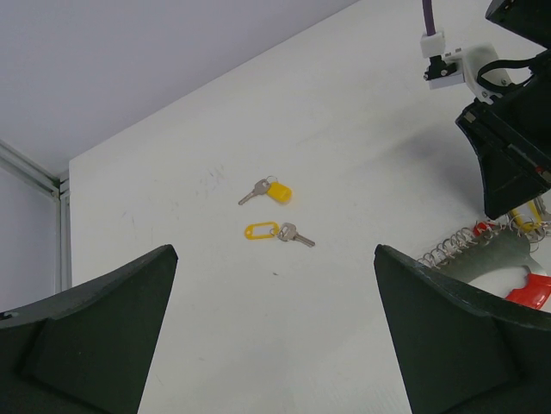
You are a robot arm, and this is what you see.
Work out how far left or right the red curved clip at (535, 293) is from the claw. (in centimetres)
24.9 centimetres right, more or less.
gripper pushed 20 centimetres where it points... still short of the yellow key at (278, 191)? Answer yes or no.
Yes
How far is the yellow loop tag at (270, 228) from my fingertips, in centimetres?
The yellow loop tag at (270, 228) is 30.3 centimetres away.
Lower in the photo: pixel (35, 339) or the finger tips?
Pixel (35, 339) is lower in the photo.
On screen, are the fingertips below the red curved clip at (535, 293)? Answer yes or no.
No.
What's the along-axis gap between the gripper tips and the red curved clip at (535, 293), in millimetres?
Around 62 millimetres to go.
